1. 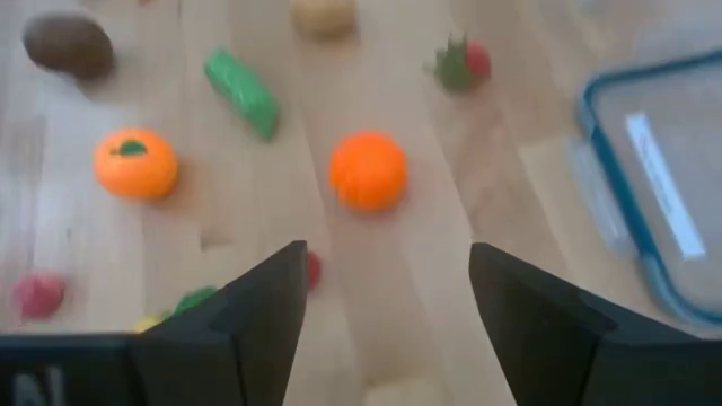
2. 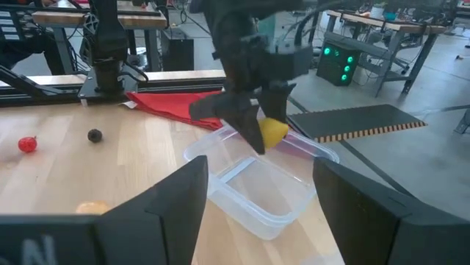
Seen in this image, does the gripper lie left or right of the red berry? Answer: right
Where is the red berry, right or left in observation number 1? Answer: right
